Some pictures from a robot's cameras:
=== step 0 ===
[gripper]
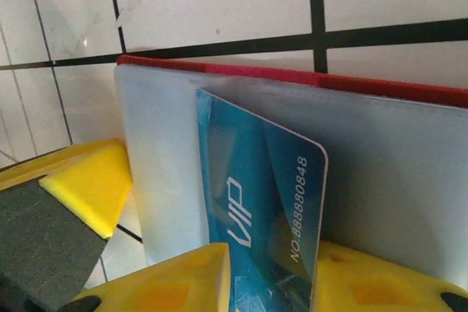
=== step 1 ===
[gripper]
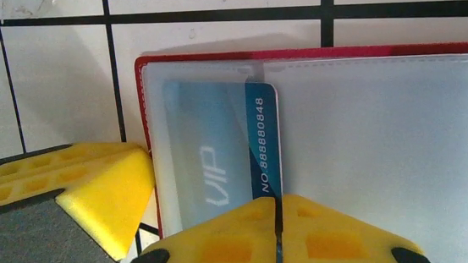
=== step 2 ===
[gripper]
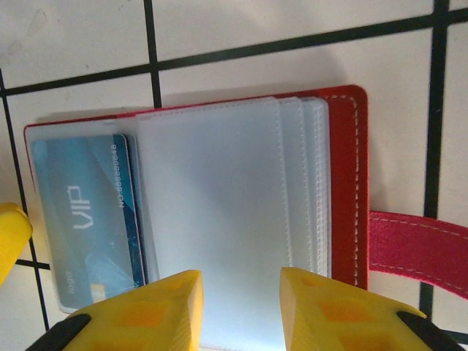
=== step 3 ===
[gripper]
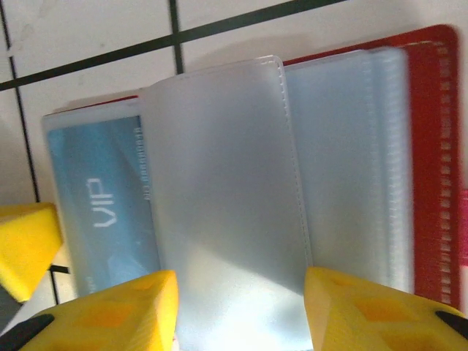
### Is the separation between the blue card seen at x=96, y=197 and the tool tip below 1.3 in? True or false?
False.

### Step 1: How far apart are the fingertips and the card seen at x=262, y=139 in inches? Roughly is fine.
About 1 in.

